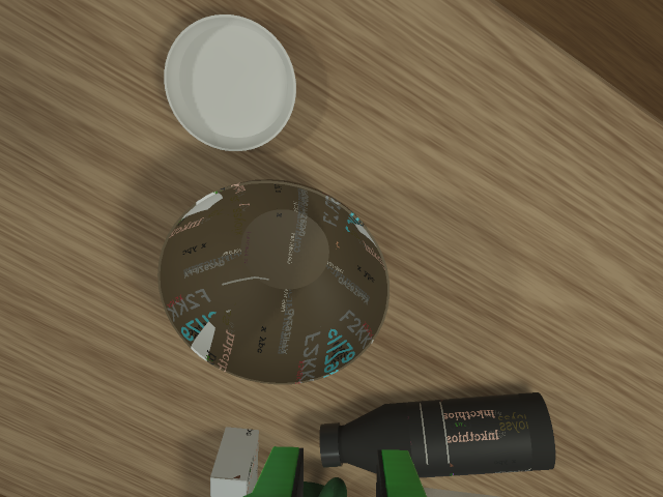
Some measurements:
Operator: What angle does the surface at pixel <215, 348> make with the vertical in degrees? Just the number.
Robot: 22
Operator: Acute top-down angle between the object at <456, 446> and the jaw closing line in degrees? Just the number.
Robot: 8
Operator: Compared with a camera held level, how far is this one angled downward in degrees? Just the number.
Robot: 65
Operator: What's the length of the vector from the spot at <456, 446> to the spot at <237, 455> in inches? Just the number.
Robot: 6.2
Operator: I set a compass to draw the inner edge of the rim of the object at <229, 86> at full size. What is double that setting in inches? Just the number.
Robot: 2.8
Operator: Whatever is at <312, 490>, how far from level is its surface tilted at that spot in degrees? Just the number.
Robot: 86
